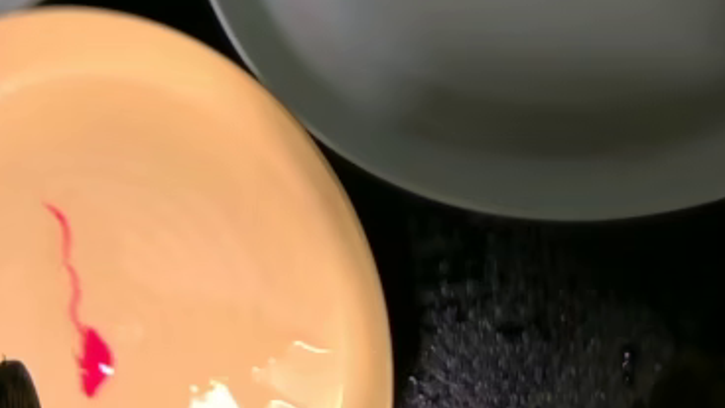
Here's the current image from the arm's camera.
The spot at (40, 42) sits 7 inches from the camera.
The segment joining the spot at (245, 6) and the spot at (633, 28) has a length of 4 inches.
The spot at (633, 28) sits 6 inches from the camera.
The distance from the spot at (438, 101) to the spot at (91, 30) is 4 inches.
The picture puts the spot at (264, 288) at a depth of 7 inches.
The depth at the spot at (404, 198) is 7 inches.
